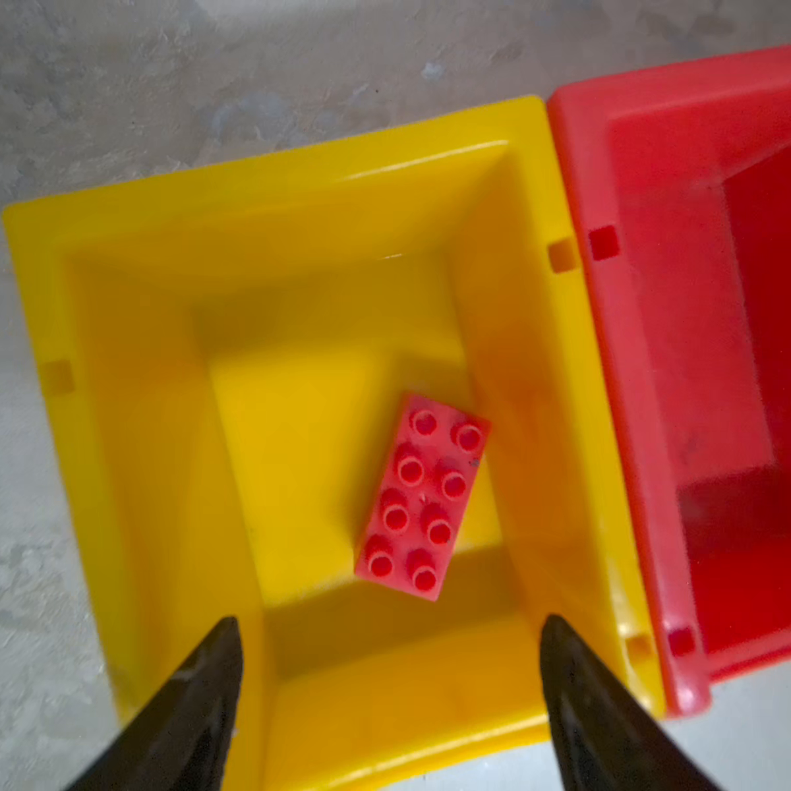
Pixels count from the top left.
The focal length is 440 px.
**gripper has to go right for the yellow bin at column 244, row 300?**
nope

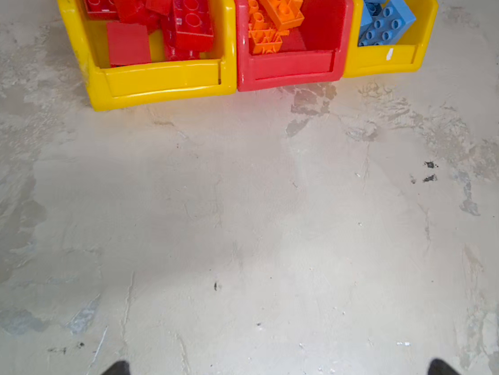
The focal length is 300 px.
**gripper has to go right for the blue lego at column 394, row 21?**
yep

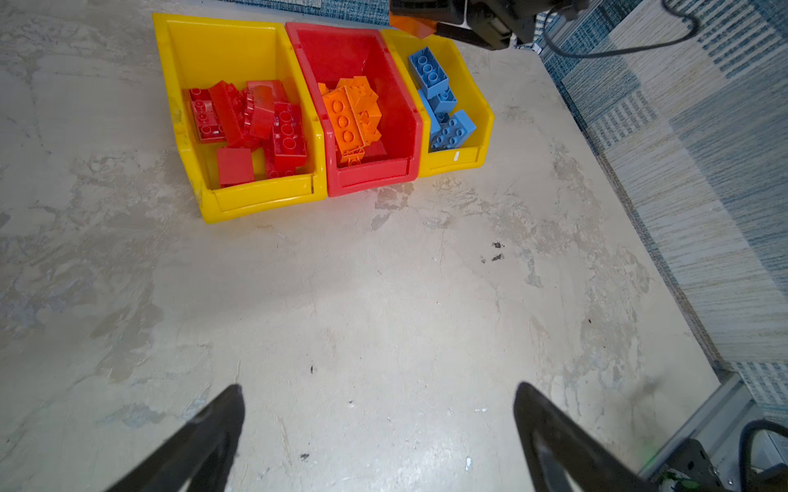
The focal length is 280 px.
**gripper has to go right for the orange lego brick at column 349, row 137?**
nope

